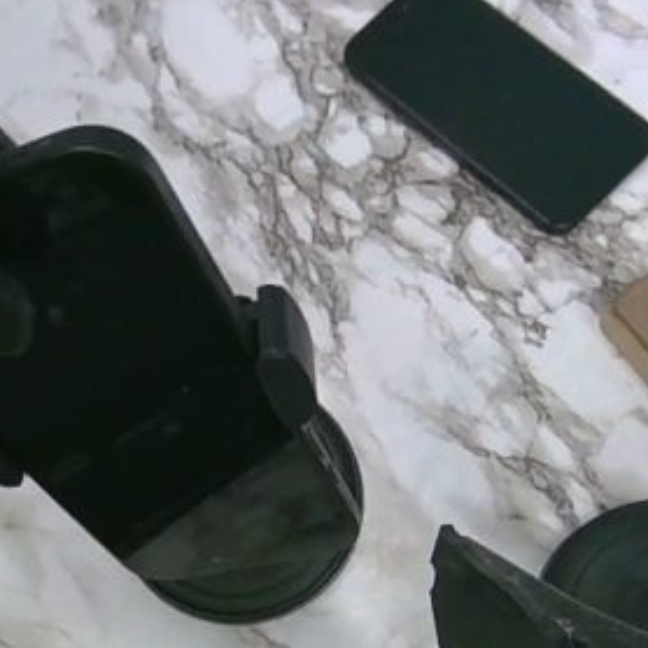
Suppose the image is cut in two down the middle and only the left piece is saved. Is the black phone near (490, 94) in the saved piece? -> no
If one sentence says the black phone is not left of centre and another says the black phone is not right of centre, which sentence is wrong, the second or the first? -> the second
